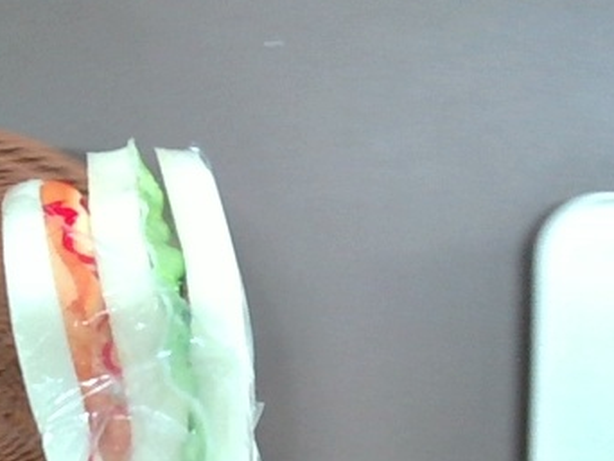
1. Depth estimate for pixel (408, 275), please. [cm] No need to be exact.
Estimated at 39 cm.
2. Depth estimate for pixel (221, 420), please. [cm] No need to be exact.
Estimated at 13 cm.
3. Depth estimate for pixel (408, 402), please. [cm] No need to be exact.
Estimated at 39 cm.
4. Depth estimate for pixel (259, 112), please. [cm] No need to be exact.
Estimated at 39 cm.
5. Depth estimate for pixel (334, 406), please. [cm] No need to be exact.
Estimated at 39 cm.
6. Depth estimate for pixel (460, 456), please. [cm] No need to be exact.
Estimated at 39 cm.
